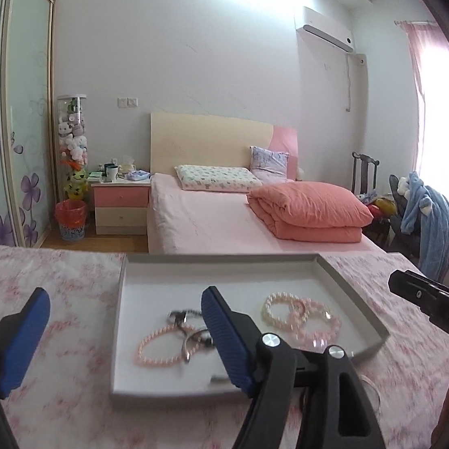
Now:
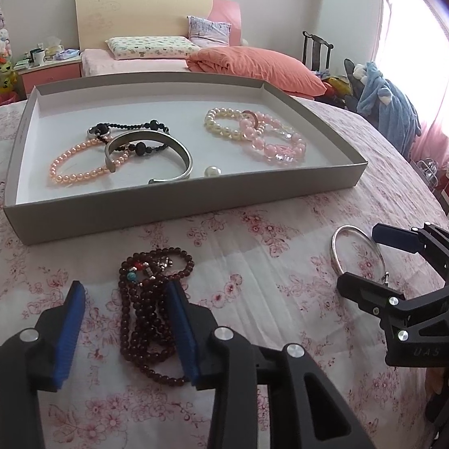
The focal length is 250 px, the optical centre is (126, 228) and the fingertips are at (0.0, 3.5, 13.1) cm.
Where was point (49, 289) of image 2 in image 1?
[129, 443]
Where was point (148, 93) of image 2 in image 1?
[220, 273]
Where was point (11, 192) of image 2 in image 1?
[112, 376]
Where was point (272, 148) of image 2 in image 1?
[311, 337]
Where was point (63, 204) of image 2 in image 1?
[151, 399]
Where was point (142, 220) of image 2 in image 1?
[202, 406]
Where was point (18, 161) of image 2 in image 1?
[115, 344]
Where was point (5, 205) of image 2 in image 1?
[112, 389]
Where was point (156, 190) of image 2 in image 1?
[216, 395]
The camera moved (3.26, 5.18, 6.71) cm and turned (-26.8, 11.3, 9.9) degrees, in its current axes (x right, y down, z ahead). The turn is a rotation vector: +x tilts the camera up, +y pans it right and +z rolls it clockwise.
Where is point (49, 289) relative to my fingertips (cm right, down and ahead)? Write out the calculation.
In image 1: (129, 443)
Lens distortion: too large to triangulate
Depth ≈ 12.8 cm
Right of the camera ≈ -4.2 cm
Down from the camera ≈ 3.3 cm
Offset = (right, down, depth) - fingertips = (-4.2, 3.3, 12.8) - (0.0, 3.5, 13.1) = (-4.2, -0.2, -0.3) cm
Between the fingers? maybe
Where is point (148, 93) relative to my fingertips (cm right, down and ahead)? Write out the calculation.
In image 1: (220, 273)
Lens distortion: too large to triangulate
Depth ≈ 27.2 cm
Right of the camera ≈ 2.7 cm
Down from the camera ≈ -16.5 cm
Offset = (right, down, depth) - fingertips = (2.7, -16.5, 27.2) - (0.0, 3.5, 13.1) = (2.7, -20.0, 14.1) cm
Between the fingers? no
